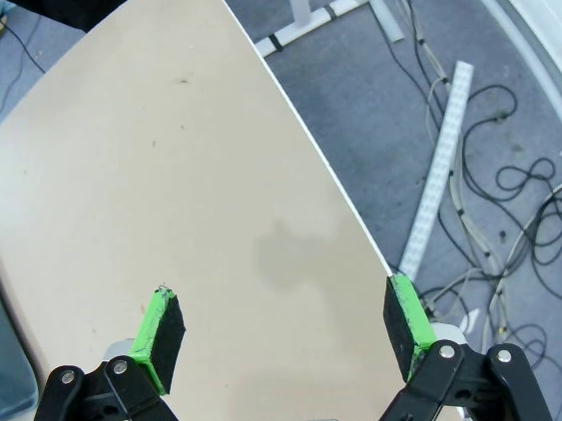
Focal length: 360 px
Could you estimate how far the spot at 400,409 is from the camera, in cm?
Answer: Maybe 7.2 centimeters.
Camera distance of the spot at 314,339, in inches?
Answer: Somewhere near 11.7 inches.
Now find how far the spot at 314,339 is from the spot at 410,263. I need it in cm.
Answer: Around 74.5 centimeters.
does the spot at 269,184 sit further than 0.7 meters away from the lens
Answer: No
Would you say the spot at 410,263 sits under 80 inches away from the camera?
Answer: Yes
